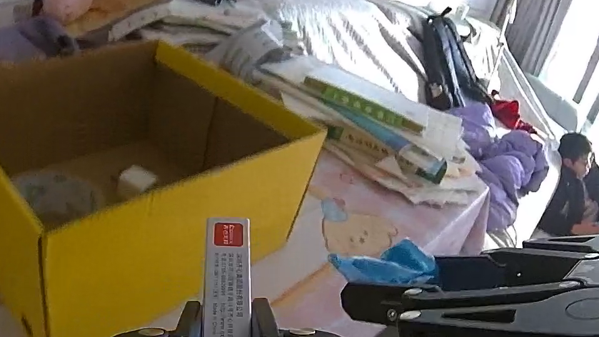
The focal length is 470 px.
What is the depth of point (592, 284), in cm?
12.7
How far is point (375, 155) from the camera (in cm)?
56.6
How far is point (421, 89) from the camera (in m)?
1.670
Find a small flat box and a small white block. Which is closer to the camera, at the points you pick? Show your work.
Small flat box: at (227, 289), depth: about 13.7 cm
Small white block: at (134, 180), depth: about 40.9 cm
Comparison: 13.7 < 40.9
Answer: small flat box
